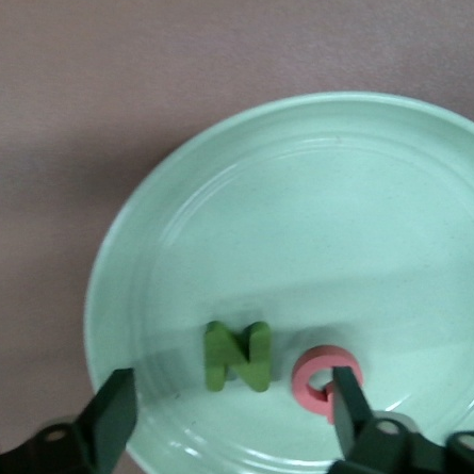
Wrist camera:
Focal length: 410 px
I need to move sideways to line up with the pale green plate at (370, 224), and the move is 6 cm to the right.
Counting only the direction the gripper points, the pale green plate is ahead of the jaw tips by 2 cm.
Looking through the wrist camera, the vertical separation between the gripper's forward line and the pale green plate is 6 cm up.
